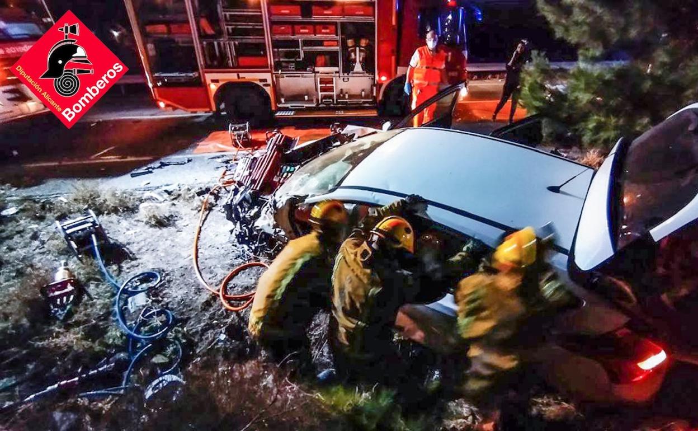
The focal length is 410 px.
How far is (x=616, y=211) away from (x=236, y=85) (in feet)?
22.8

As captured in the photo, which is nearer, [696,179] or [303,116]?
[696,179]

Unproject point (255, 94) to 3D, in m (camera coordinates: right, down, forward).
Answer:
(-1.78, -2.31, 7.78)

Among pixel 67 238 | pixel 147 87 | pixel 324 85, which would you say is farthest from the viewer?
pixel 147 87

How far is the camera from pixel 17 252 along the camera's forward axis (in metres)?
4.55

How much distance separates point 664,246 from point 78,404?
389cm

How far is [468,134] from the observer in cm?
337

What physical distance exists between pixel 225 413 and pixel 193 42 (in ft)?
21.6

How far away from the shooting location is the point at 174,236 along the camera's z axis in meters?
4.76

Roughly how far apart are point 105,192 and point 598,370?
5.74 m

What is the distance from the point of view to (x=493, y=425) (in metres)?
2.65

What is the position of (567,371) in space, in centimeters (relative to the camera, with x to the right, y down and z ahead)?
(125, 89, 233)

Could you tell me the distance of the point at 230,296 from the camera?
3795mm

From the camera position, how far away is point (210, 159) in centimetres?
664

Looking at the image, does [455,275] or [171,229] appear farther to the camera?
[171,229]

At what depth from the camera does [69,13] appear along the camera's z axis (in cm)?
979

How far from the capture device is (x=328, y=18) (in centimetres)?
714

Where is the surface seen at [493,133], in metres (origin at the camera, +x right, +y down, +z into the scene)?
(1.51, -0.86, 4.26)

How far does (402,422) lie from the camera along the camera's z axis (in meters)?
2.57

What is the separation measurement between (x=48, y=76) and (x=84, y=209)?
14.5 feet

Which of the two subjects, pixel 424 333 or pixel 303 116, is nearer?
pixel 424 333

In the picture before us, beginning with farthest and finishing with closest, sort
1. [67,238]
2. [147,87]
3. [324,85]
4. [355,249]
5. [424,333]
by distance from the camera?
[147,87] → [324,85] → [67,238] → [424,333] → [355,249]

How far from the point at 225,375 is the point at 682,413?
3.02 meters
